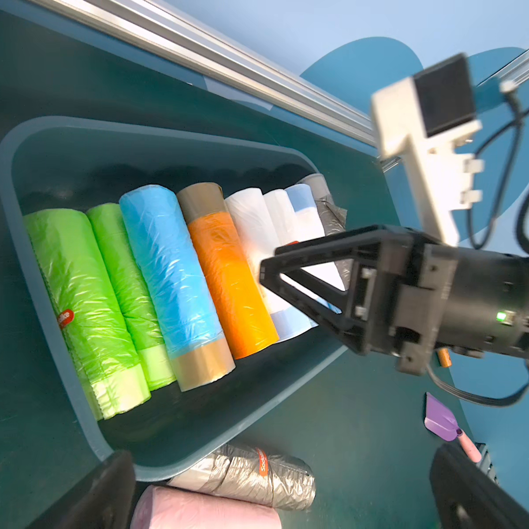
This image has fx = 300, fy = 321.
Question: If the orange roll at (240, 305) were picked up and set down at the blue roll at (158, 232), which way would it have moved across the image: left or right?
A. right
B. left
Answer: B.

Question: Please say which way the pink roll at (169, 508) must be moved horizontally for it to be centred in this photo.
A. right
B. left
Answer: A.

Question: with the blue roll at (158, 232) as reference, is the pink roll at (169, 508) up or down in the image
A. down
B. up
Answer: A.

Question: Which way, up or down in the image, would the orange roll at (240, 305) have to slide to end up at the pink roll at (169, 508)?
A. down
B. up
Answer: A.

